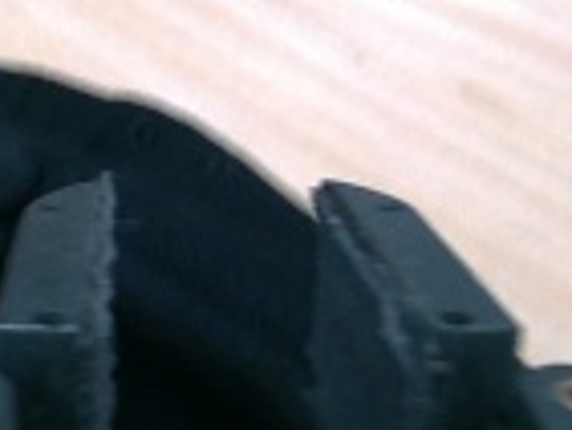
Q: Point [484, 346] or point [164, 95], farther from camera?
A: point [164, 95]
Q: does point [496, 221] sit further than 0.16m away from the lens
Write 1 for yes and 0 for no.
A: 1
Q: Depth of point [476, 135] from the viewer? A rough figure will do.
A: approx. 0.30m
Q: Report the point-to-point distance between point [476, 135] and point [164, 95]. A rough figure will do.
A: approx. 0.10m
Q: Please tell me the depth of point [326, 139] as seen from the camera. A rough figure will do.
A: approx. 0.29m
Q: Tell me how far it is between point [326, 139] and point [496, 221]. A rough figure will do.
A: approx. 0.06m
